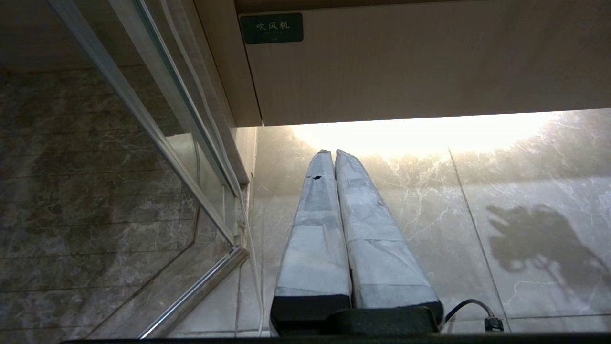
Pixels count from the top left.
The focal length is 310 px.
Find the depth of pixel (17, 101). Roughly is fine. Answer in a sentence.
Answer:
The camera is 1026 mm from pixel (17, 101).
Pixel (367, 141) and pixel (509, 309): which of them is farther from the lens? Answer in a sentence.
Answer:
The farther one is pixel (367, 141).
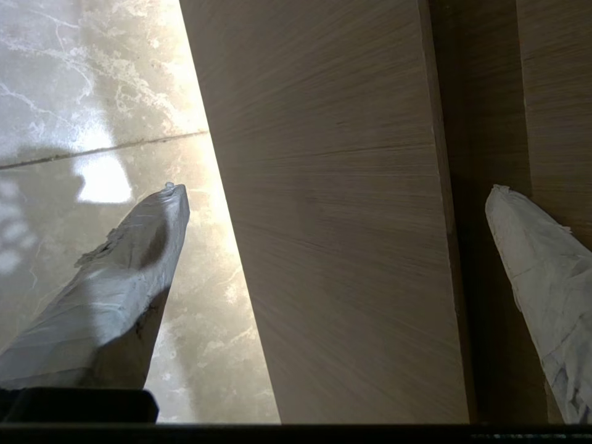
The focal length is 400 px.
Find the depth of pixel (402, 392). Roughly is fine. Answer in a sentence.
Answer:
The camera is 192 mm from pixel (402, 392).
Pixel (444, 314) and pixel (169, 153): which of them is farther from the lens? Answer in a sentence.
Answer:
The farther one is pixel (169, 153).
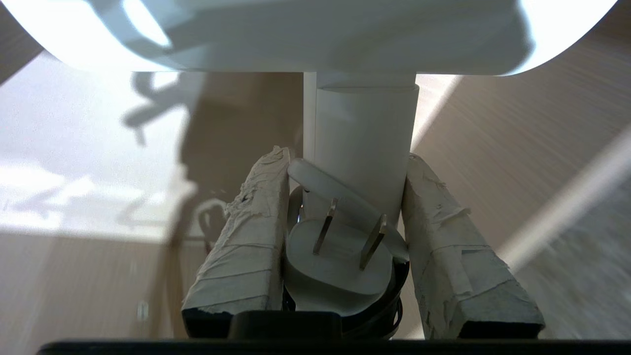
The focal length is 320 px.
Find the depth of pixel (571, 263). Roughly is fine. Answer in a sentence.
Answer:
The camera is 259 mm from pixel (571, 263).
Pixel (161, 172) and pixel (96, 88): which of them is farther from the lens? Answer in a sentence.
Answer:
The farther one is pixel (161, 172).
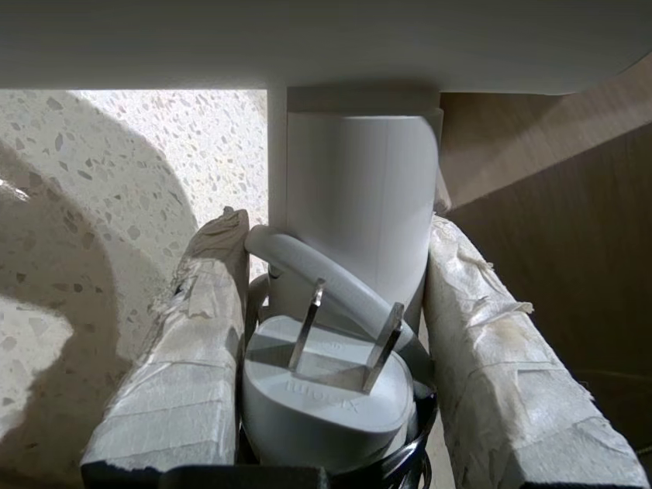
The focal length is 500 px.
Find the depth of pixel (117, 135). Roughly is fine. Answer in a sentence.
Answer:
The camera is 158 mm from pixel (117, 135).
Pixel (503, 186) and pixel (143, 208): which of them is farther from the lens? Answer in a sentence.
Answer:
The farther one is pixel (503, 186).
